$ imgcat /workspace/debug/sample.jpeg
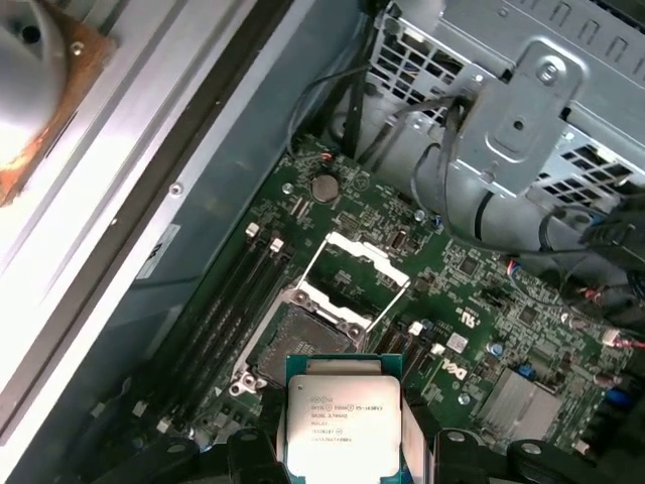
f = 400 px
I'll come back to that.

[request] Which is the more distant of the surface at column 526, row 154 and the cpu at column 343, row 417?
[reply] surface at column 526, row 154
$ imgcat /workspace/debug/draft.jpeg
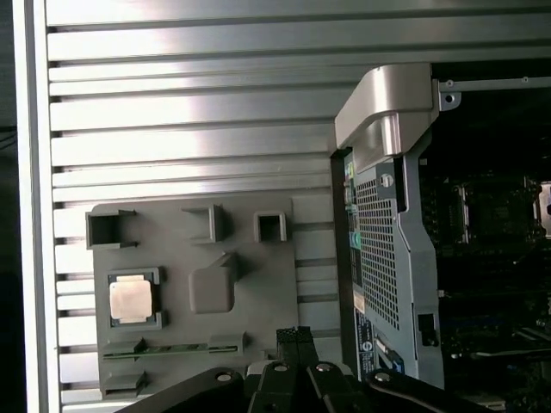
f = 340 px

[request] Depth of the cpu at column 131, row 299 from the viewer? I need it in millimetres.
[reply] 353
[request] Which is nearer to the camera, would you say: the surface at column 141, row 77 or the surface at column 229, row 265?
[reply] surface at column 229, row 265
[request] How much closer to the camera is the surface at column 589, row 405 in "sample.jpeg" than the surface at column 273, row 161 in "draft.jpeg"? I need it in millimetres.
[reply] 85
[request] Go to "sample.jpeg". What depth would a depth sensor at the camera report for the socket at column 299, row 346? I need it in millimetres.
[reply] 294
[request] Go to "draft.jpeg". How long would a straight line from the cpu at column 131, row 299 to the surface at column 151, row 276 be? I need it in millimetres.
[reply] 31
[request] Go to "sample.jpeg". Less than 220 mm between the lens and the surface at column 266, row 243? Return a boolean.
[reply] False
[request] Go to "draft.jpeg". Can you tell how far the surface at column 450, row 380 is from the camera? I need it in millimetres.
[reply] 354
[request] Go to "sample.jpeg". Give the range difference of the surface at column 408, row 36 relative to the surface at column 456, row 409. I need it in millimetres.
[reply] -60
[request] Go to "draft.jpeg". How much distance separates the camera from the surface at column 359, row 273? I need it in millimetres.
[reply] 332
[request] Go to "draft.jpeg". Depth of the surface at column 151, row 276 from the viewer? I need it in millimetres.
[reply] 358
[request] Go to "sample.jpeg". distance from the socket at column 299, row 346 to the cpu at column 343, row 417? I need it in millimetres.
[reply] 147
